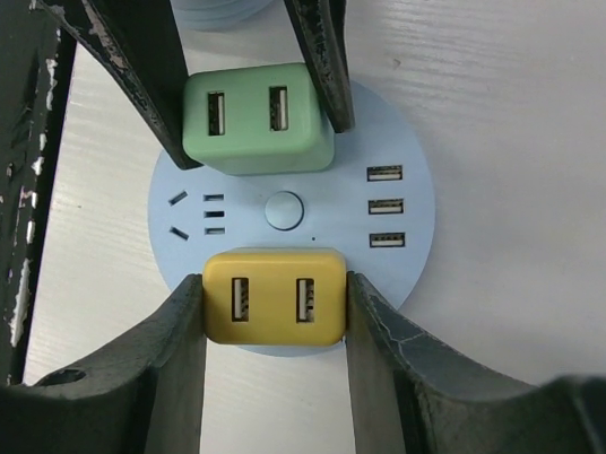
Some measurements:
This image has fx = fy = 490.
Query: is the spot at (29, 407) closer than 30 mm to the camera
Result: No
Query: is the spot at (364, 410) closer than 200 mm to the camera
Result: Yes
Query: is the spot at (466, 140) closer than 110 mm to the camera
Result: No
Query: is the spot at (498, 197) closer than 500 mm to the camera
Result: Yes
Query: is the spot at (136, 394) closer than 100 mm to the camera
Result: Yes
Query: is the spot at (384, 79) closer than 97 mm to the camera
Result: No
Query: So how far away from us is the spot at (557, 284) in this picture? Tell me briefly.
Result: Relative to the camera, the spot at (557, 284) sits at a depth of 192 mm.
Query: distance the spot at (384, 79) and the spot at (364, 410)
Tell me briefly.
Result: The spot at (364, 410) lies at a distance from the spot at (384, 79) of about 138 mm.
